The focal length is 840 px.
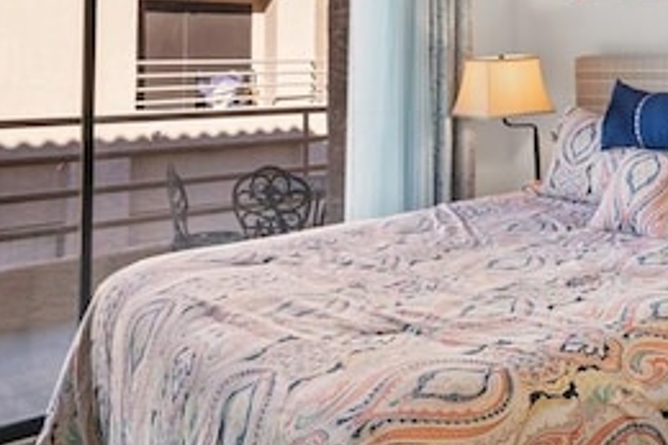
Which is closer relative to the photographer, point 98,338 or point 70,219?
point 98,338

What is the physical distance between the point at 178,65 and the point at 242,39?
33cm

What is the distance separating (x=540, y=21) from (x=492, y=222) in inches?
63.9

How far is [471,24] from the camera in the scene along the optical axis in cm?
400

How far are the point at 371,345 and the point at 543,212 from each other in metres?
1.55

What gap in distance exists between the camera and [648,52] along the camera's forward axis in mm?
3525

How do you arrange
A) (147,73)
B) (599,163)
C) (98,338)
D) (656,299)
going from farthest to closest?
(147,73) → (599,163) → (98,338) → (656,299)

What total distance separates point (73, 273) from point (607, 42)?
2844mm

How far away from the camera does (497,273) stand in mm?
2287

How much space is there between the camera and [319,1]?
4.08 metres

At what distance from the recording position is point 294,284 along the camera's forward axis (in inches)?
89.5

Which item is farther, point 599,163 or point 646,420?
point 599,163

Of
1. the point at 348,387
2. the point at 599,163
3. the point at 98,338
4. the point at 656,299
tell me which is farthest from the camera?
the point at 599,163

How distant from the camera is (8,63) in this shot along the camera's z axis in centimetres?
427

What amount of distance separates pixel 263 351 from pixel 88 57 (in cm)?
200

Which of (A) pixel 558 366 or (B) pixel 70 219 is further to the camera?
(B) pixel 70 219

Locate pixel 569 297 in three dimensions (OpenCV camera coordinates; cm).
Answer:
(58, 18, 199)

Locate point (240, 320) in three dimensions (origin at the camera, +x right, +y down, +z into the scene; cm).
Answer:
(-20, 22, 200)

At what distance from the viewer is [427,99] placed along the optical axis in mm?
3817

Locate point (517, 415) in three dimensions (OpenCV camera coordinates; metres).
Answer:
(0.33, 0.35, 1.48)

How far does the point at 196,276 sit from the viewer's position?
7.82 ft

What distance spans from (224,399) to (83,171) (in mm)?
1989

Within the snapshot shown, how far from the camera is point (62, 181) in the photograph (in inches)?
179
